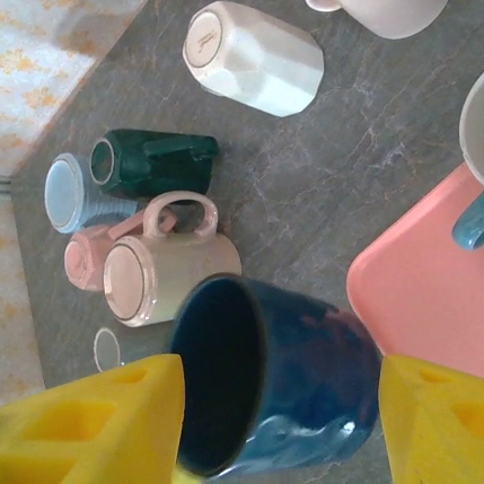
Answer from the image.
Of the two ends of the x-interval covering the dark blue mug near <282, 364> and the pale pink mug near <89, 246>, which, right or left, is set by the pale pink mug near <89, 246>?
left
Keeping the dark blue mug near <282, 364> visible while masking the cream-white mug near <152, 269>, from which side of the image should a card slide in: right or left?
left
If the gripper moved left, as seen from its wrist camera, would that carry it toward the dark green mug near <134, 163>?
yes
If this image were a map with north pointing up, which of the dark green mug near <134, 163> or the cream-white mug near <152, 269> would lie further north?
the dark green mug
If the dark green mug near <134, 163> were pushed to the left in the image, would it end up nearer the photo's centre?
no
Would a person facing the camera need to reach to their right to get the pale pink mug near <89, 246>?
yes
